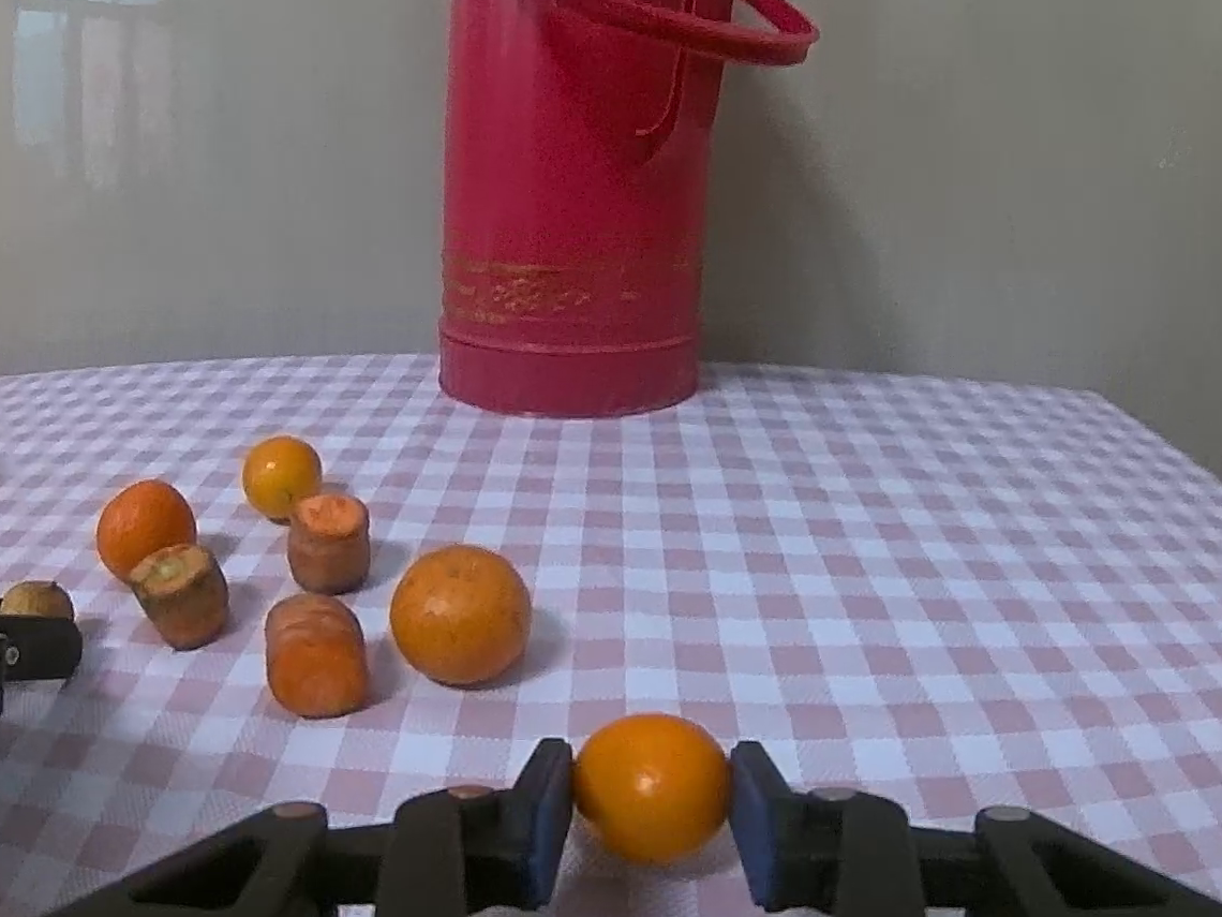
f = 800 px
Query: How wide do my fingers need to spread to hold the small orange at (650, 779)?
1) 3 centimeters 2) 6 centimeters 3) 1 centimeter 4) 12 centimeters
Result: 1)
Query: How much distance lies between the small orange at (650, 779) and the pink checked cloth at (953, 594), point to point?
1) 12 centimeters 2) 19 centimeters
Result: 2)
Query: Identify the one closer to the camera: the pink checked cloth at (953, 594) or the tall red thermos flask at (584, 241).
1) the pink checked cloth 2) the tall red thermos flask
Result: 1)
